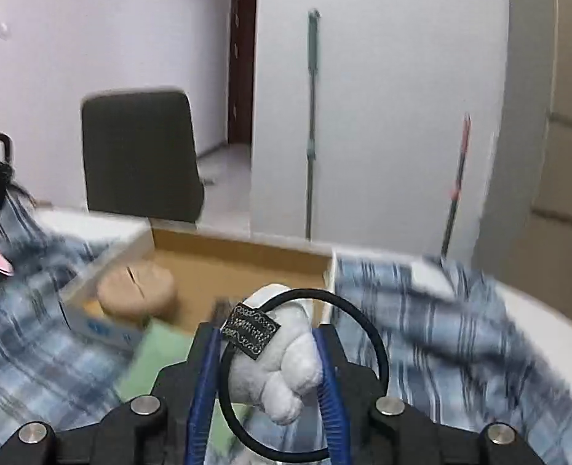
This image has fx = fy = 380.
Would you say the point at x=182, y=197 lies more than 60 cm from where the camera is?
Yep.

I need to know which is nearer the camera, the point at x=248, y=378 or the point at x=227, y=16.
The point at x=248, y=378.

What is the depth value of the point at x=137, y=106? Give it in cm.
101.6 cm.

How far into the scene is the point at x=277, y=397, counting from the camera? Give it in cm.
10.3 cm.

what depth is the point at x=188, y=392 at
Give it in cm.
8.2 cm.

